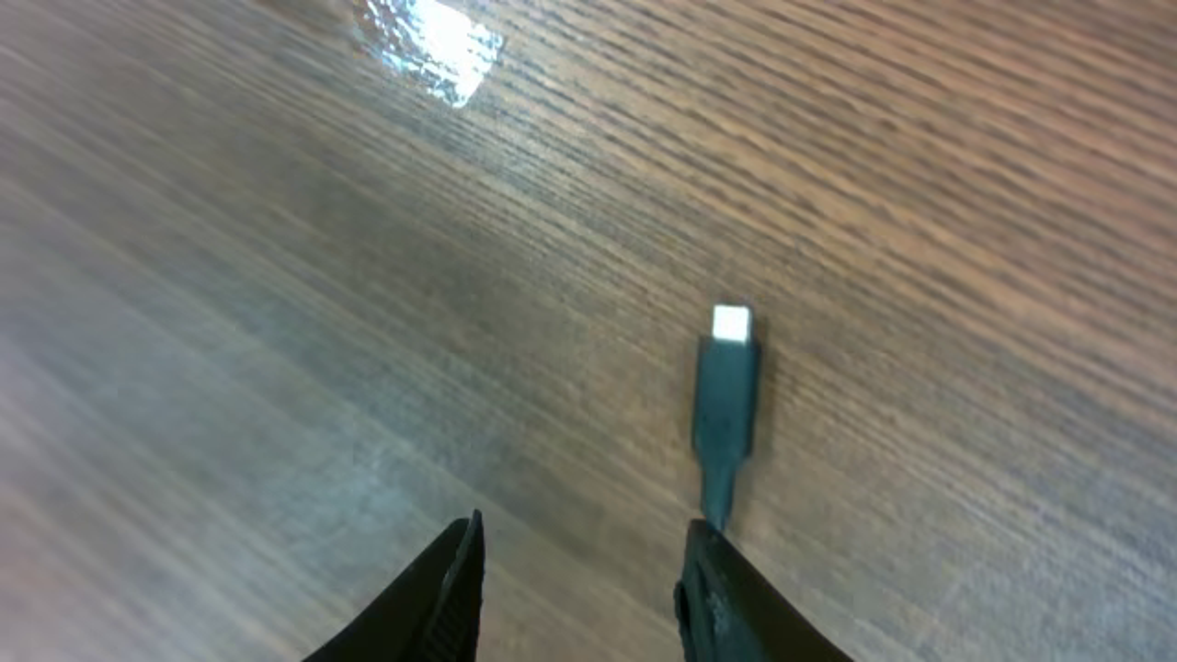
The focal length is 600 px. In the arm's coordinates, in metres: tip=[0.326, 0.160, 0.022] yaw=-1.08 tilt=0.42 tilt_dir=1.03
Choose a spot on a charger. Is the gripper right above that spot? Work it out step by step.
Charger: pixel (725, 398)
Spot straight below the gripper: (619, 480)
Gap right in the picture: about 0.022 m
Gap up in the picture: about 0.019 m
Picture right, in the arm's axes = (cos(yaw), sin(yaw)) = (cos(-1.08), sin(-1.08)) = (0.471, -0.882)
Picture up, in the arm's axes = (-sin(yaw), cos(yaw)) = (0.882, 0.471)
Move = gap right * picture right + gap up * picture up = 0.022 * (0.471, -0.882) + 0.019 * (0.882, 0.471) = (0.027, -0.010) m
Goal = tip + move = (0.326, 0.160) + (0.027, -0.010) = (0.353, 0.150) m
Distance to move = sqrt(0.027^2 + (-0.010)^2) = 0.029 m
Lined up (within 0.02 m)? 0.029 >= 0.02, so no
